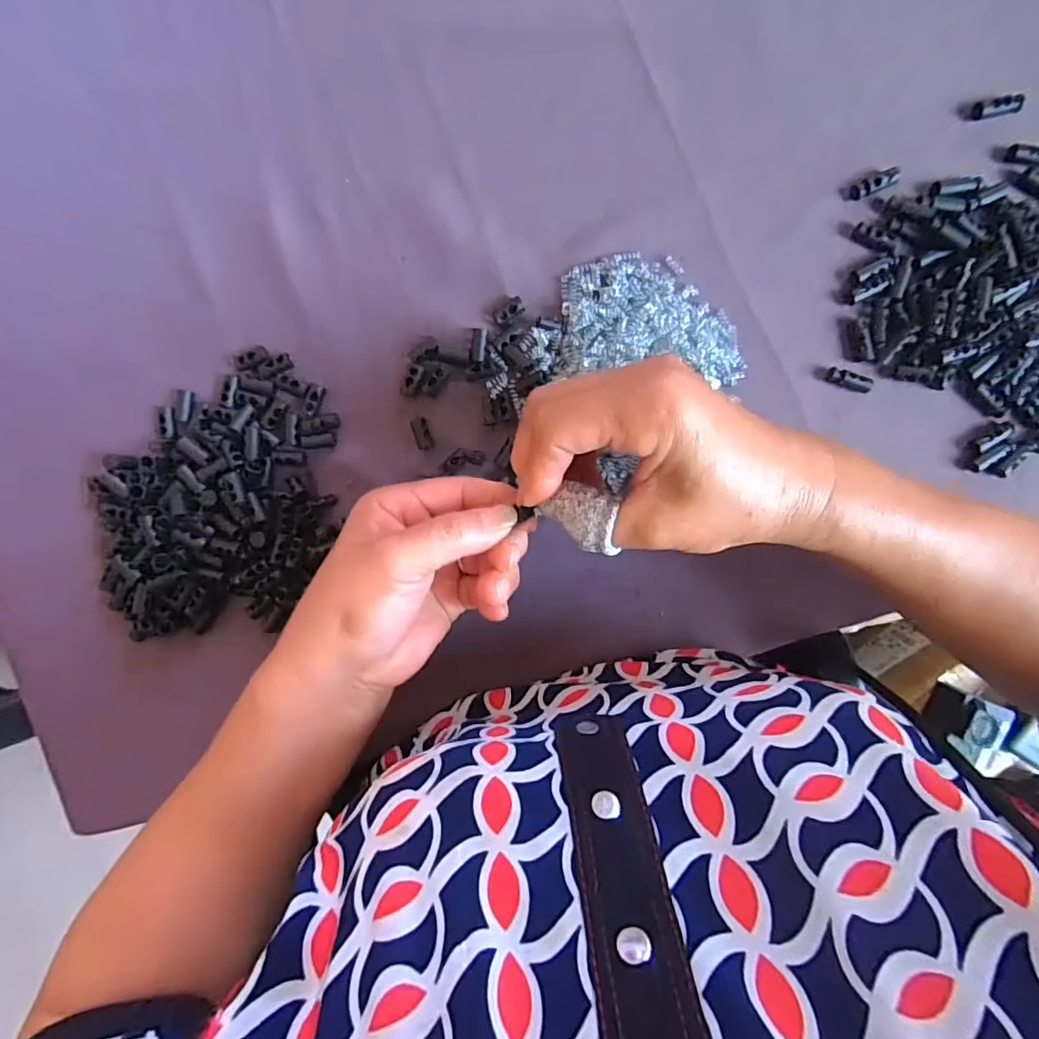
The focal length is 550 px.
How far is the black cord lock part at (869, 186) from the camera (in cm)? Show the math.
Opposite edges: (840, 195), (900, 172)
Physical size ≈ 3.6 cm
Size in pixels = √((900 - 840)² + (195 - 172)²) = 64 px
Distance from the camera = focal length × physical size / size in pixels = 550 × 3.6 / 64 = 30.9 cm
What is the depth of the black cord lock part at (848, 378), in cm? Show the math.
Opposite edges: (823, 372), (872, 388)
Physical size ≈ 3.0 cm
Size in pixels = √((872 - 823)² + (388 - 372)²) = 52 px
Distance from the camera = focal length × physical size / size in pixels = 550 × 3.0 / 52 = 31.7 cm
